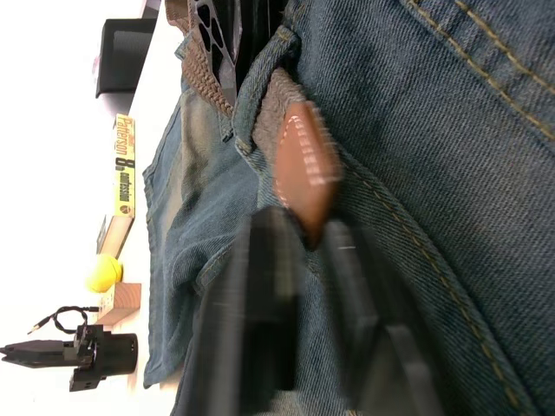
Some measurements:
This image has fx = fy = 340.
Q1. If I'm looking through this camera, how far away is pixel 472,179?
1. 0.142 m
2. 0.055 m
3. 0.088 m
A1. 3

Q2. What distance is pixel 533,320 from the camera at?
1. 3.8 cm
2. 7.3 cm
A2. 2

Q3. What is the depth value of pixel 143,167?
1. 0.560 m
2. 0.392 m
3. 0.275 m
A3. 1

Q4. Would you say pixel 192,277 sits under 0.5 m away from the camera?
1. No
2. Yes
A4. 2

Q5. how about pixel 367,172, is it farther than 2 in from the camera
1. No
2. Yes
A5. 2

